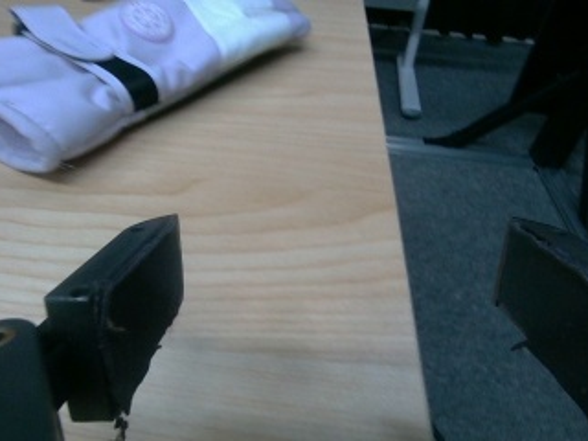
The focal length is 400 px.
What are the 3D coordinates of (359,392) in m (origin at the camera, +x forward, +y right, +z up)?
(0.121, 0.020, -0.052)

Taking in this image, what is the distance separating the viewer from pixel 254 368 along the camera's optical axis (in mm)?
126

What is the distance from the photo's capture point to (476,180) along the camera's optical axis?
1232 mm

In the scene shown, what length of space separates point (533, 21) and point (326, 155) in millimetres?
2465

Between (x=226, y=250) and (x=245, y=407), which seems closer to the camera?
(x=245, y=407)

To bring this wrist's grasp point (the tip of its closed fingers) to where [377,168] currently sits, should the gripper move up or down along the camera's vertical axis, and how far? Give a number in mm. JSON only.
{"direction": "up", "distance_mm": 33}

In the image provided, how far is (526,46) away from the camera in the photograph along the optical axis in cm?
209.9

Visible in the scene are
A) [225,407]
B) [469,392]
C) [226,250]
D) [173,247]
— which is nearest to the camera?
[173,247]

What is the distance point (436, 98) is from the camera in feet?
5.242

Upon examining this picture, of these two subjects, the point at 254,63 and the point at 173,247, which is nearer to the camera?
the point at 173,247

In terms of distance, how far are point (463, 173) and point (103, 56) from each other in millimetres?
1233

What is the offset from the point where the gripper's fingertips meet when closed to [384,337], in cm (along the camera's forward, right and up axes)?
(2.4, 2.1, -3.3)

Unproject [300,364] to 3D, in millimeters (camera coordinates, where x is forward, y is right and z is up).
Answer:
(127, 2, -46)

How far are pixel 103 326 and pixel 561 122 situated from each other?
4.759 ft

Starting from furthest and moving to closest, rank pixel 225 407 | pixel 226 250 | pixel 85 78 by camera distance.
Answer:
pixel 85 78 > pixel 226 250 > pixel 225 407

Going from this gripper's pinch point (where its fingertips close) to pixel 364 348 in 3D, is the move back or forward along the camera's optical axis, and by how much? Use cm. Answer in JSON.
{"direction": "forward", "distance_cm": 2.0}

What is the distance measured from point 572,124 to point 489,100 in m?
0.492

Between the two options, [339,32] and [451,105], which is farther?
[451,105]

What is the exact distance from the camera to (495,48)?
2.044 m

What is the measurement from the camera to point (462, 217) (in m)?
1.113

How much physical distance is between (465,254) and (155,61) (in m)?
0.968

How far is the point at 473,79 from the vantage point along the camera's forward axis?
1.747 metres

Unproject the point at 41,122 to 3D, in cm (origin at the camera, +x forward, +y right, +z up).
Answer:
(16.7, -10.5, 4.1)

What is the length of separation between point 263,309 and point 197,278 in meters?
0.029

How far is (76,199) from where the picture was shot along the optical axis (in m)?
0.178

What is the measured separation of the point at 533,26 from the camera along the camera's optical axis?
2.095 m

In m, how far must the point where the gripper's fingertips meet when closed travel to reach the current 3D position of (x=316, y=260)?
0.048
